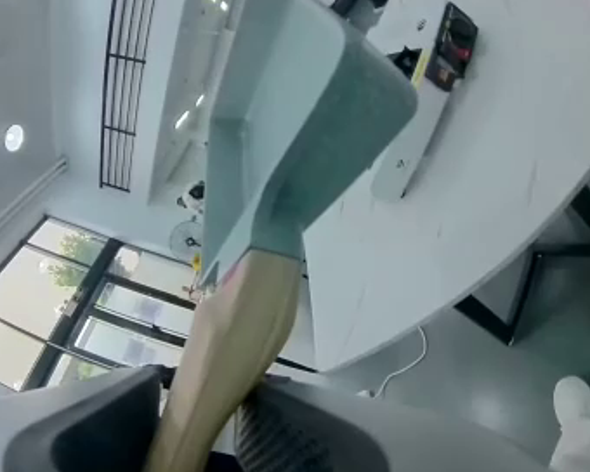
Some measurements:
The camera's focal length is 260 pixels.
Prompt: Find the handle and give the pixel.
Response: column 221, row 391

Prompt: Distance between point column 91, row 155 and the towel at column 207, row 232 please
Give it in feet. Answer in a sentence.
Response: I can't spot any towel.

